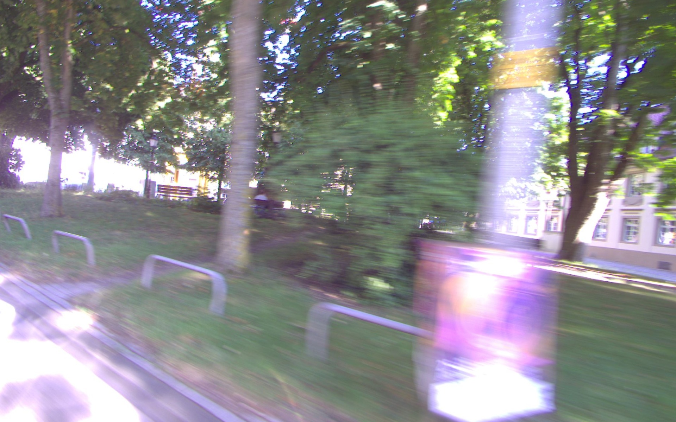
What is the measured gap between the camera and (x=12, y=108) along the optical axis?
1659cm

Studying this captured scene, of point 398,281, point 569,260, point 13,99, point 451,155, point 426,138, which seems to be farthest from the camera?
point 13,99

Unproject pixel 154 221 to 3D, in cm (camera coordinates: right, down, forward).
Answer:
(-585, 3, 1096)

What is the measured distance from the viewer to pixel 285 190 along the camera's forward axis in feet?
15.5

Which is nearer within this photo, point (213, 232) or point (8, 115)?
point (213, 232)

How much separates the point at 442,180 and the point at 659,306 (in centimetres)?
469

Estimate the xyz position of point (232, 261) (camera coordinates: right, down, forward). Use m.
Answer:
(-1.68, 0.62, 5.48)

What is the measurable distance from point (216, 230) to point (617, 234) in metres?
30.9

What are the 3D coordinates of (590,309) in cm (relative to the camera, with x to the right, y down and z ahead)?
(379, 130, 523)

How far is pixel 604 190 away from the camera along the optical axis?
1409 cm

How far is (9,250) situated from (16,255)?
1.74 ft

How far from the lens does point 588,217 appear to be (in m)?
14.6

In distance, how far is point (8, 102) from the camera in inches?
670

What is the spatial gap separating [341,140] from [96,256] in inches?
195

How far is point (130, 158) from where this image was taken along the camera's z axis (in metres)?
30.8

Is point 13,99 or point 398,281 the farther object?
point 13,99

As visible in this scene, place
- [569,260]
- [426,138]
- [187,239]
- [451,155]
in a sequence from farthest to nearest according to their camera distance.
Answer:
[569,260]
[187,239]
[451,155]
[426,138]

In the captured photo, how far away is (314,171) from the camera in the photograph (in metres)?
5.22

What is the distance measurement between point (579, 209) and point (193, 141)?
29671 millimetres

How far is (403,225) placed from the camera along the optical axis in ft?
13.5

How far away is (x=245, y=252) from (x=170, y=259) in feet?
7.16

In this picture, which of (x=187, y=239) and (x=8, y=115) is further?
(x=8, y=115)

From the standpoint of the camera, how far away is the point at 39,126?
1772 cm
